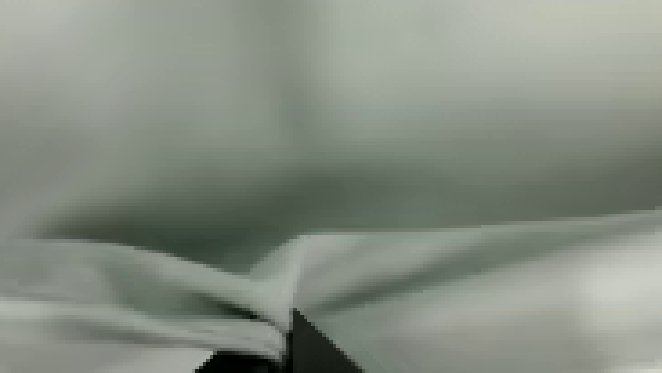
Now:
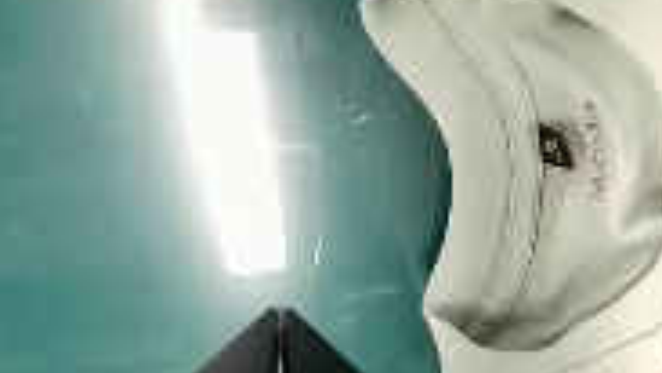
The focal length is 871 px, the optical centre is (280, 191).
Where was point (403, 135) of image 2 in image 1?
out of view
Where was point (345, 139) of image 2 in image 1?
out of view
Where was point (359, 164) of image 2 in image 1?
out of view
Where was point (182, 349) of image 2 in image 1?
out of view
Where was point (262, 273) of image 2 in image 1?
out of view
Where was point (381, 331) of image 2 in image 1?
out of view
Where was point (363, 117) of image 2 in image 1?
out of view
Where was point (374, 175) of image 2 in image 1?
out of view
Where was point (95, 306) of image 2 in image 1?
out of view
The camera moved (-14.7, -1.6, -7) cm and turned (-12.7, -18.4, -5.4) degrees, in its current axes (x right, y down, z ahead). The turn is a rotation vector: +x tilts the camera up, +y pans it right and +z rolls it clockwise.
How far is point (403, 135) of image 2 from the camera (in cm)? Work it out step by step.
Match in image 1: out of view, so can't triangulate
Depth by eye ≈ 34.4 cm
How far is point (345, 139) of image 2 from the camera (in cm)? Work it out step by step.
Match in image 1: out of view, so can't triangulate
Depth by eye ≈ 34.6 cm
